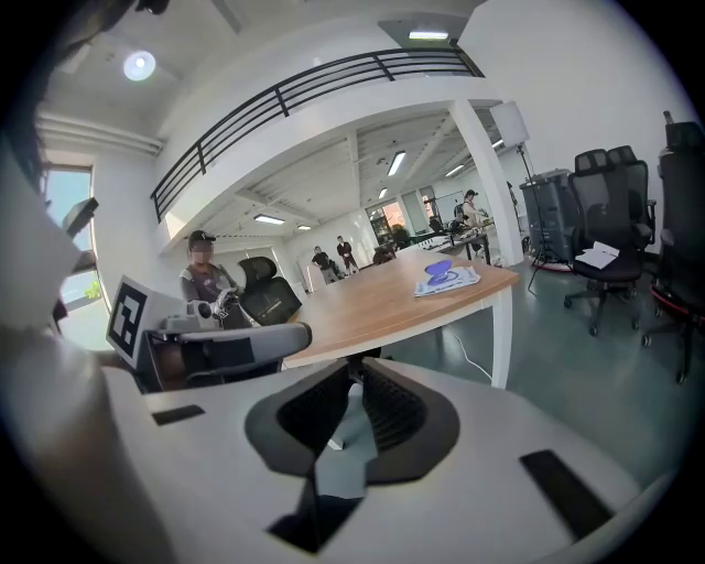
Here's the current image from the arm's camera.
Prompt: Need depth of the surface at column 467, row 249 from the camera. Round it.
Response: 2.3m.

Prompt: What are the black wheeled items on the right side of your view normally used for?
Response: Sitting on

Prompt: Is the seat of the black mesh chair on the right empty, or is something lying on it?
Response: Something white that looks like paper is lying on the seat.

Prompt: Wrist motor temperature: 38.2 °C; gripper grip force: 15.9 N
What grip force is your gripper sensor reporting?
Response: My gripper sensor is reporting a grip force of 15.9 N.

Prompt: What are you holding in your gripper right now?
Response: Nothing

